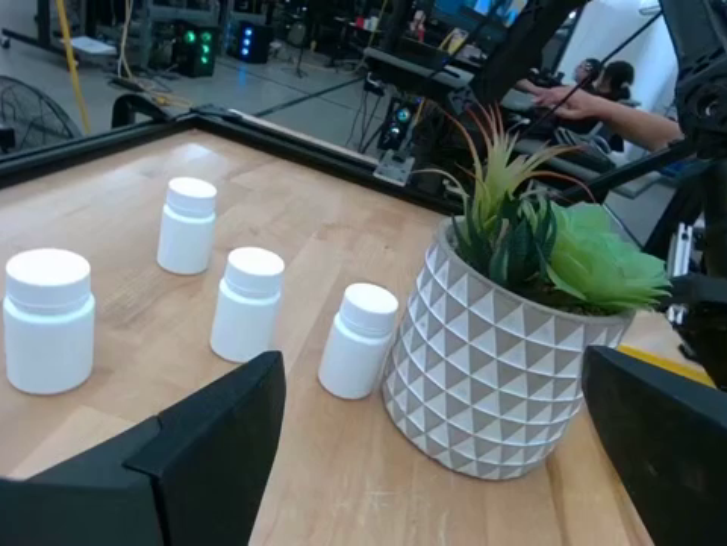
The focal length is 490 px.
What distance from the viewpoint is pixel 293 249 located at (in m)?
0.501

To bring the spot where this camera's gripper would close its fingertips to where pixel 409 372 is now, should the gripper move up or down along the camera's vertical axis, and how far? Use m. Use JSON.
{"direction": "down", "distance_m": 0.042}

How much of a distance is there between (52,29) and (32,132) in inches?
123.64

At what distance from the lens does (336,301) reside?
44.0cm

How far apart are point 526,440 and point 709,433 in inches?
9.28

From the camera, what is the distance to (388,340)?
31.8 cm

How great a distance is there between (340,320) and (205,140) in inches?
19.75

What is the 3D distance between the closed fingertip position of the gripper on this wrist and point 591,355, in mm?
34

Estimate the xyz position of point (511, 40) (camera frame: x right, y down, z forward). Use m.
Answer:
(0.187, -0.294, 0.612)

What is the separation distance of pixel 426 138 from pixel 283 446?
1.899 ft

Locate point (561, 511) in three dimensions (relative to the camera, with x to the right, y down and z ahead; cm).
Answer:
(12.3, 14.9, 29.6)

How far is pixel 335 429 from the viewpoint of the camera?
0.305 meters

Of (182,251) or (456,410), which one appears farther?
(182,251)

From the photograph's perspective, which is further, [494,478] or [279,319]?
[279,319]

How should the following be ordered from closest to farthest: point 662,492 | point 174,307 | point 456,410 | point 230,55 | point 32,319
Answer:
point 662,492, point 32,319, point 456,410, point 174,307, point 230,55

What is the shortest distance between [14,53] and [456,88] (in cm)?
422.1

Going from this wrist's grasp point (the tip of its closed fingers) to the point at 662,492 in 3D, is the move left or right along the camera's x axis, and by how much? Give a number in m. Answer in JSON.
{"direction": "right", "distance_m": 0.034}

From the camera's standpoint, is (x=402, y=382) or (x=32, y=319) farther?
(x=402, y=382)

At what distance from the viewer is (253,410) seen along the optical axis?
87 millimetres

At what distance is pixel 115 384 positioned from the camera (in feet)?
0.948

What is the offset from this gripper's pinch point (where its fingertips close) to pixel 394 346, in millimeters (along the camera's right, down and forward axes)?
(6, 29, 218)

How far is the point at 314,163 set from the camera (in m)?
0.752

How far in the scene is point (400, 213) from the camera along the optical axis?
2.256 ft

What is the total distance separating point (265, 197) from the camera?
59.4cm

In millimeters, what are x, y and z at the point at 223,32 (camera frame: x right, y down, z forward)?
(-1330, -2286, 4731)

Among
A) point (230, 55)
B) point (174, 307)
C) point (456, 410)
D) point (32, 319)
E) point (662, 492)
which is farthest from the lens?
point (230, 55)

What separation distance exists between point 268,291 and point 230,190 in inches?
12.09
